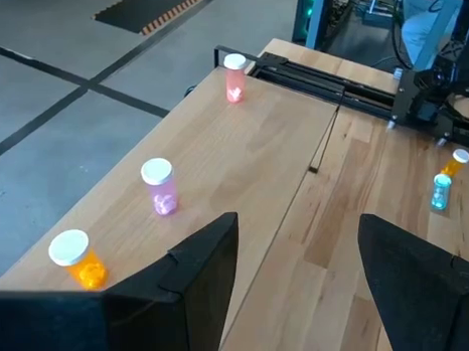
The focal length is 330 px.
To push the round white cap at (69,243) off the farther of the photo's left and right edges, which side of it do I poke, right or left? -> left
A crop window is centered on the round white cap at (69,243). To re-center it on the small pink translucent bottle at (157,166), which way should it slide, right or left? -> right
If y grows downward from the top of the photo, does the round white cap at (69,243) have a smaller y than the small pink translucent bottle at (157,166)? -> no
